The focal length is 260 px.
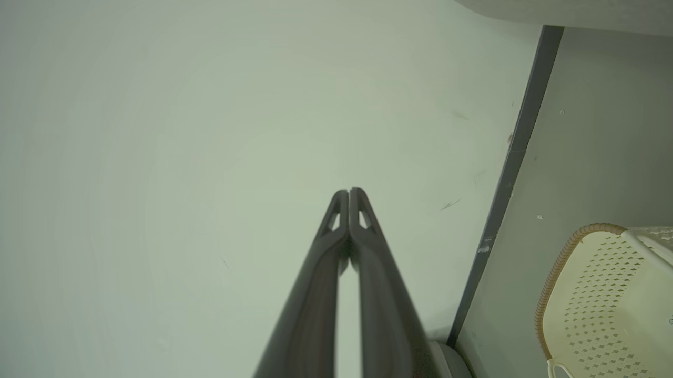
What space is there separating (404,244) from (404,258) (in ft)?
0.125

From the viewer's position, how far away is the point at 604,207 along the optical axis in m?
0.385

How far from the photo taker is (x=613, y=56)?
0.345m

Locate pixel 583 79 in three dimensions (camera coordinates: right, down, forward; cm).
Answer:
(39.7, -21.1, 39.8)

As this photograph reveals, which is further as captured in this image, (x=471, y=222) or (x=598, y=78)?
(x=471, y=222)

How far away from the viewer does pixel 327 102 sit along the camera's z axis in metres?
0.492

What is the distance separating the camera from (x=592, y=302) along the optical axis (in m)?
0.340

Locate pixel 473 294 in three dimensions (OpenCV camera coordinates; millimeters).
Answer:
(390, 243, 734)

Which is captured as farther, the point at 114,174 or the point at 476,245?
the point at 476,245

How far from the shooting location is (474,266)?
69.1cm

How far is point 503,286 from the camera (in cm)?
64.7

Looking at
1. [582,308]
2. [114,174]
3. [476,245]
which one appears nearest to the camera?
[582,308]

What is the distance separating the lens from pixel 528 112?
51.8 centimetres

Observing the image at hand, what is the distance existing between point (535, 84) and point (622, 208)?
28.0cm

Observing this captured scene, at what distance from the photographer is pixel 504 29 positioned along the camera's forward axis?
1.578 ft

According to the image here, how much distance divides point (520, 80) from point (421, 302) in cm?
57.8

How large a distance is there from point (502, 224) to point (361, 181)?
37.9 cm

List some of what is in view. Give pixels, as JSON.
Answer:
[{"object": "basket", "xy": [610, 299]}]
